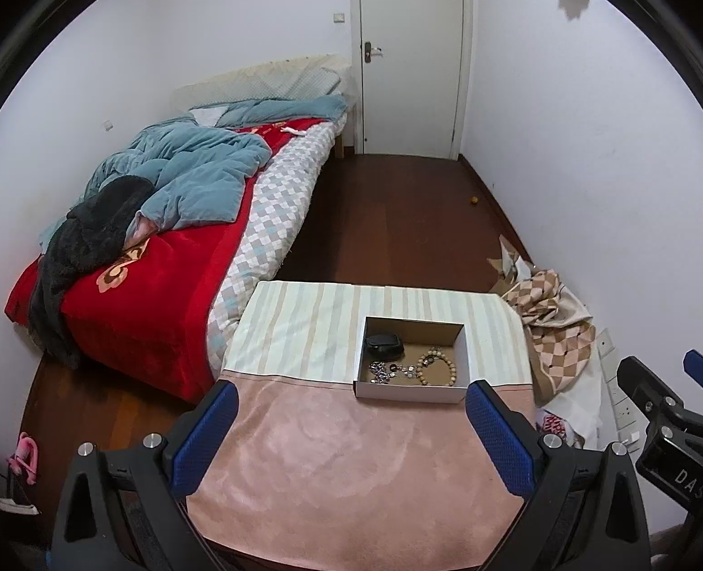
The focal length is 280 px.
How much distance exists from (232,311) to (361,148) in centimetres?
209.8

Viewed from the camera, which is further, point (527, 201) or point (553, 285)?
point (527, 201)

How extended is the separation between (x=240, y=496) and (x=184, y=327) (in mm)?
332

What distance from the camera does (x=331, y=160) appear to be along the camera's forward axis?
2115 millimetres

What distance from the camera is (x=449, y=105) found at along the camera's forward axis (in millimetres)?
1802

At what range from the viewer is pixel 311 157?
1.094 meters

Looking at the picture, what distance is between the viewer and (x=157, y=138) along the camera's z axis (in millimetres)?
910

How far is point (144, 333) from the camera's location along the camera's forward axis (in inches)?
18.98

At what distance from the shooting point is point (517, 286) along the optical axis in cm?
82.5

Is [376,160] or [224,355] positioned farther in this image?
[376,160]

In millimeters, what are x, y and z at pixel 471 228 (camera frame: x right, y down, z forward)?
(689, -334, 1464)

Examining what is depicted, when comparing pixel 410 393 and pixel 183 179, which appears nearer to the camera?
pixel 410 393

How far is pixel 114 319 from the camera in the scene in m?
0.489

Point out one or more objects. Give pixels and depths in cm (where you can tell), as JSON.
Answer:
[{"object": "beaded bracelet", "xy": [436, 366]}, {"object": "open cardboard box", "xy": [411, 393], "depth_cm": 38.4}, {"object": "desk", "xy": [349, 482], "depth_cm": 32.6}]

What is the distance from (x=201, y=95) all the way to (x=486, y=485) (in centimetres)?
275.0

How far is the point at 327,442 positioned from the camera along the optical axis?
37.1cm

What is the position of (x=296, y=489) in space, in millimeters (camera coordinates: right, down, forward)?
(-80, 294, 316)

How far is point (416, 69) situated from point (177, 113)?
202.1 centimetres
